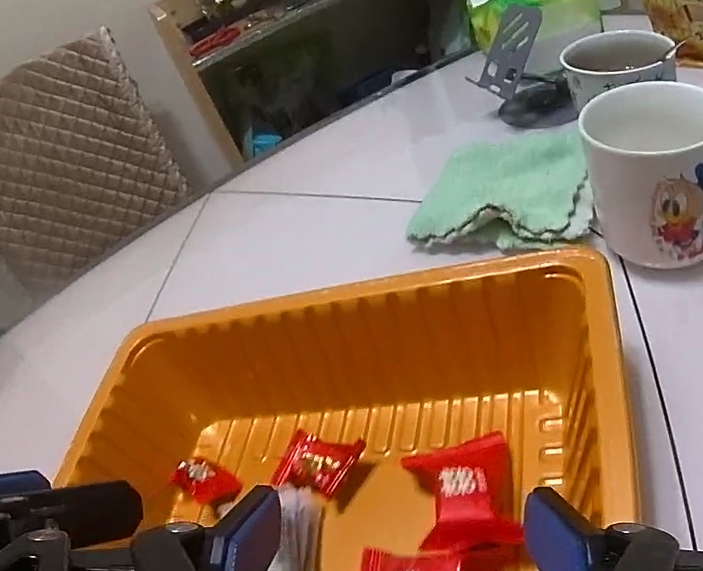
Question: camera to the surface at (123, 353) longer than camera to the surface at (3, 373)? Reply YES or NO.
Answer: NO

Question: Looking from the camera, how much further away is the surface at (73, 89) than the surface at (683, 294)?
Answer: 74.8 cm

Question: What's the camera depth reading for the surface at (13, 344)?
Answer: 58.2 cm

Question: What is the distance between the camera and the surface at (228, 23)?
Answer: 107.8 cm

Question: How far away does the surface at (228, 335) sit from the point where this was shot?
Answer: 33.0 cm

